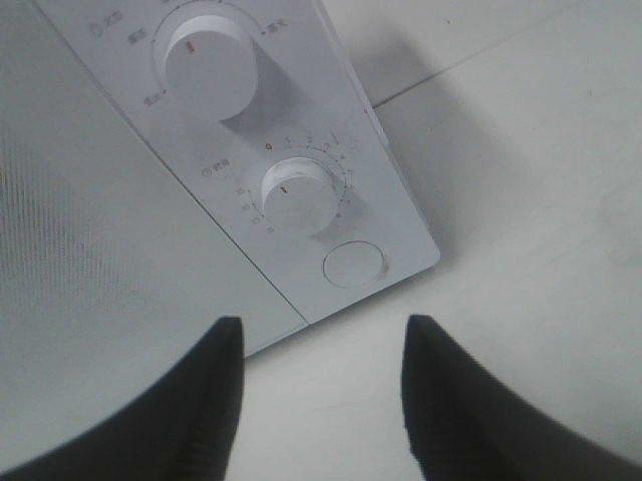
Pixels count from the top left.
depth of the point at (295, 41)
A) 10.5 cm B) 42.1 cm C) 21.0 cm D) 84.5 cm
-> C)
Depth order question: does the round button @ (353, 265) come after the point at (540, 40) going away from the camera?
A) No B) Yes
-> A)
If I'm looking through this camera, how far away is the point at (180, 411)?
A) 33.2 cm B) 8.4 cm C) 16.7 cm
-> B)
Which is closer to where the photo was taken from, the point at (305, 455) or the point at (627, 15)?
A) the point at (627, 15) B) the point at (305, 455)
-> B)
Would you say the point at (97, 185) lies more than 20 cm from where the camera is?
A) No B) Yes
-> B)
